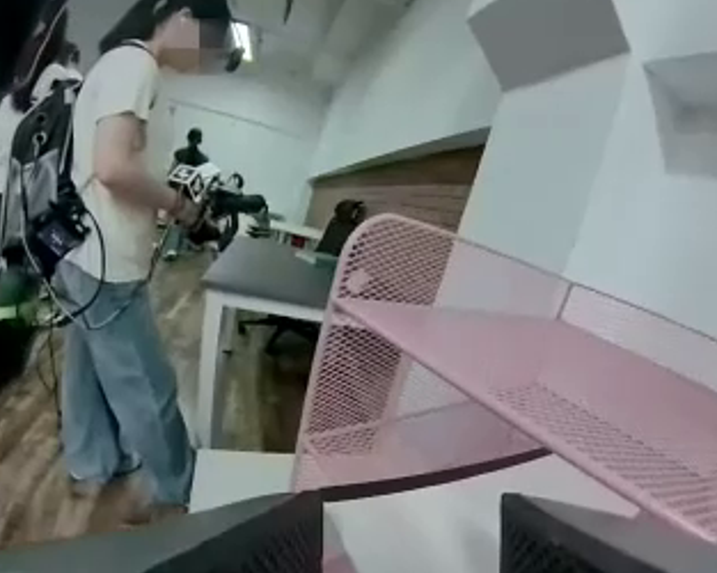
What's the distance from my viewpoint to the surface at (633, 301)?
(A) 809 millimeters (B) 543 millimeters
(B)

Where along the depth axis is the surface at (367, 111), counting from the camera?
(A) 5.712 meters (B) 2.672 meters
(B)

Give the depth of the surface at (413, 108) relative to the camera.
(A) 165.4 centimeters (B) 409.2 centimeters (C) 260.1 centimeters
(A)

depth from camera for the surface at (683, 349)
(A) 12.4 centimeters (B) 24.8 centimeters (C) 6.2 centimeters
(B)

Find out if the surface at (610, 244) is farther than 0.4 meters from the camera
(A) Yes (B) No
(A)

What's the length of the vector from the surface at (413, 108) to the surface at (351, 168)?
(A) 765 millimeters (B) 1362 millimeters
(B)

